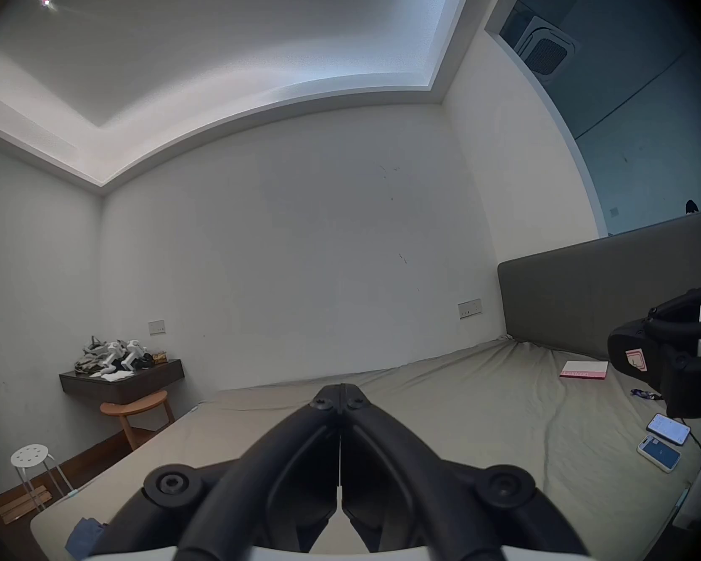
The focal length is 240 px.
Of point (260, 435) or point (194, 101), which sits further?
point (194, 101)

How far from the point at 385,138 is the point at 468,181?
667 millimetres

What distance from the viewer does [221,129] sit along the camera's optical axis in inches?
54.75

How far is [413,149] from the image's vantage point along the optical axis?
151.0cm

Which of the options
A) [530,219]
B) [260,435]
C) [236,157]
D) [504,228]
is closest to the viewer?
[260,435]

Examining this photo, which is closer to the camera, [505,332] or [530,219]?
[530,219]

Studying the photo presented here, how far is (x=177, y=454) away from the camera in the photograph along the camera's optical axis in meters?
0.582

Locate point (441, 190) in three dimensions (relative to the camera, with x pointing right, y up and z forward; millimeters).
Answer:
(628, 613, 1492)

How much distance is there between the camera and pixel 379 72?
1.449 metres

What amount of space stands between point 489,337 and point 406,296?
670mm

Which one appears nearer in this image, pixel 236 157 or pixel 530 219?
pixel 530 219

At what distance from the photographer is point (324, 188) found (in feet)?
4.816

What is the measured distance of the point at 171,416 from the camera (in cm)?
101.9

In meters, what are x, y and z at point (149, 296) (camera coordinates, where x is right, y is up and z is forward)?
(-1.511, -0.120, 1.377)

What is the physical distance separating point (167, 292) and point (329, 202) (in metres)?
1.318

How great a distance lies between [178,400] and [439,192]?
242.0 cm

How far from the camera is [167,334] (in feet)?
4.479

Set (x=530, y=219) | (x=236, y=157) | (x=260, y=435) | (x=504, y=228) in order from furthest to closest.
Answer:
(x=236, y=157) → (x=504, y=228) → (x=530, y=219) → (x=260, y=435)

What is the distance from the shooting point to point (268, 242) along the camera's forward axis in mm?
1432

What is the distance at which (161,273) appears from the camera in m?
1.392

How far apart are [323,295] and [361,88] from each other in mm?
1514

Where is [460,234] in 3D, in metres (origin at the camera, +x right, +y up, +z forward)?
(0.733, 0.306, 1.472)

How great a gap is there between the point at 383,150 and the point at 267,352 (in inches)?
61.17
